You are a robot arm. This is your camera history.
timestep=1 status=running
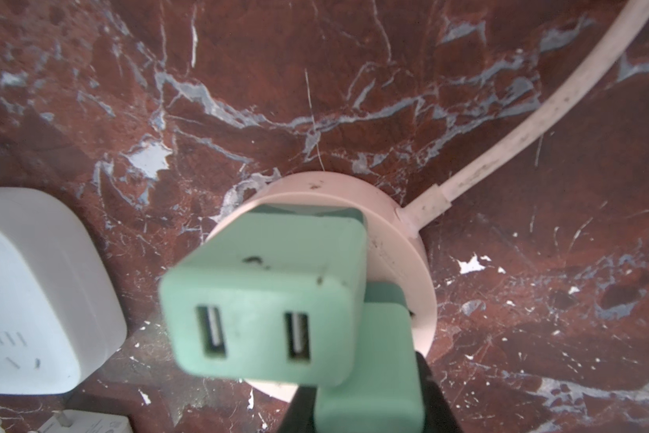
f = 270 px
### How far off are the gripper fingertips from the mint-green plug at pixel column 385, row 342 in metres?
0.026 m

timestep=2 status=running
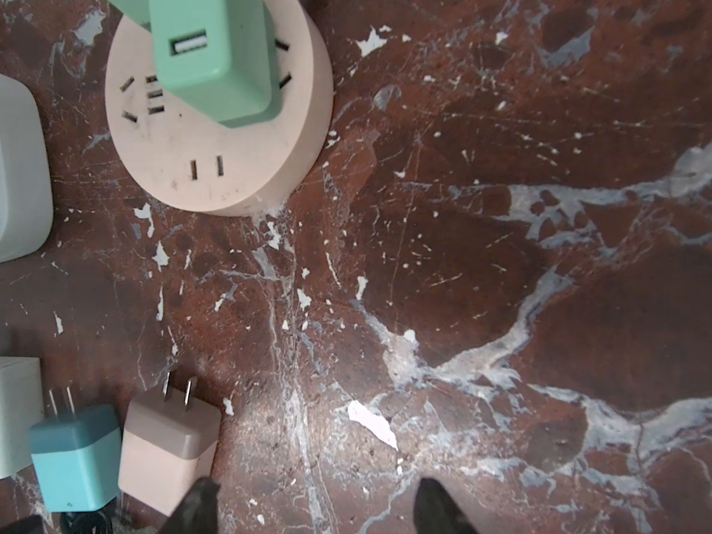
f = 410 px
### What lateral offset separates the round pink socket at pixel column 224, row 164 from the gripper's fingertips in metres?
Left: 0.034 m

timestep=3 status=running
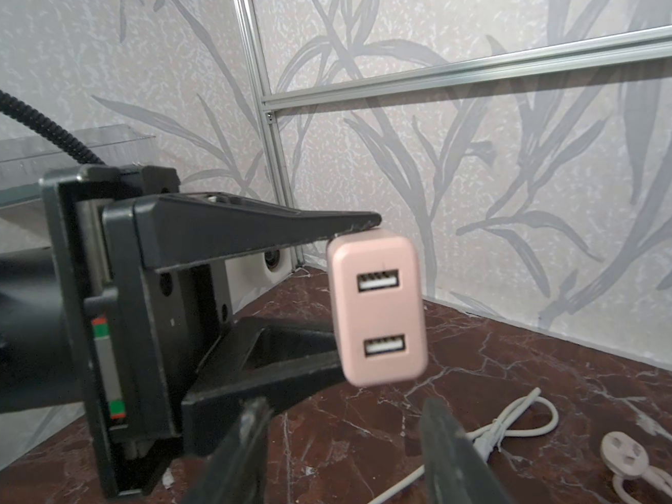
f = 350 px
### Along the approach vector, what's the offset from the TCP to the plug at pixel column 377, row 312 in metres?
0.016 m

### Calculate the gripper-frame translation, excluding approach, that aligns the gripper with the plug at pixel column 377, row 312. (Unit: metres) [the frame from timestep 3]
Right: 0.012 m and up: 0.020 m

